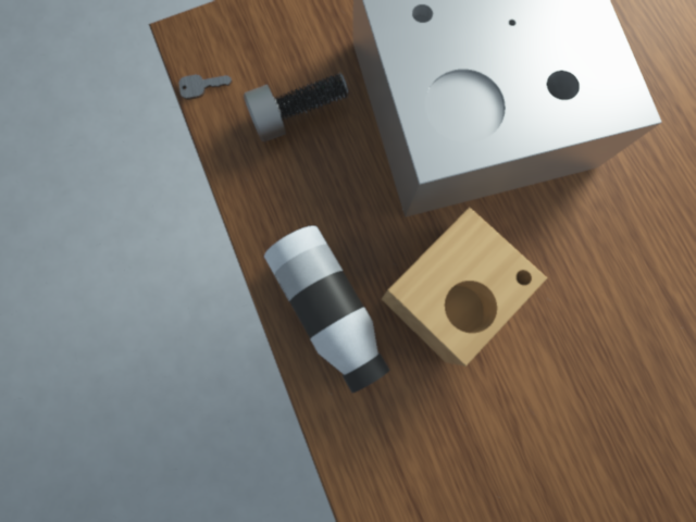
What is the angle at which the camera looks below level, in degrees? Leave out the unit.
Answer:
79
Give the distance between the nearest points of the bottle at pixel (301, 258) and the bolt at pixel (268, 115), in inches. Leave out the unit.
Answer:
3.2
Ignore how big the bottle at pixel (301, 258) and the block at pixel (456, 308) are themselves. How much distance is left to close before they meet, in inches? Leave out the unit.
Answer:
0.6
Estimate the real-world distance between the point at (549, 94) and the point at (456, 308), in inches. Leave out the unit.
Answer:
5.9
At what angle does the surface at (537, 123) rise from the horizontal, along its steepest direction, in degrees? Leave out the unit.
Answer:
0
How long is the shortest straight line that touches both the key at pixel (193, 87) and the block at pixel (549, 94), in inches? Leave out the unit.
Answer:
4.2
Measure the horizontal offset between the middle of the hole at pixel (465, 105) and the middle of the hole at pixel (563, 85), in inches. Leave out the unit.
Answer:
2.6
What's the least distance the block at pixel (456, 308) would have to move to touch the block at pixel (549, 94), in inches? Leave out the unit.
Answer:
0.7
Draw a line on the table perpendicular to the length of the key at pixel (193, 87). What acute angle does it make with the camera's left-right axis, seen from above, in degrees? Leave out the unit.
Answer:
80
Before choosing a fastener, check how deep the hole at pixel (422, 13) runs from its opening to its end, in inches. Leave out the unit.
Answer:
0.4
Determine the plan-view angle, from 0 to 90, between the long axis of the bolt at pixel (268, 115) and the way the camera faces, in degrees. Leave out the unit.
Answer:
69
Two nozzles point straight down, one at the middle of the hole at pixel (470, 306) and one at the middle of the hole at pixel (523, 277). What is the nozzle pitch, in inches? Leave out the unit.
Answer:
1.5
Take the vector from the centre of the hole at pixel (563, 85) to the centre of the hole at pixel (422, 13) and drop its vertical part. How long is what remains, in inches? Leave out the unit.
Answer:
4.0
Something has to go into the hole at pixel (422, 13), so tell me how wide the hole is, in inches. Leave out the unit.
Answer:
0.6
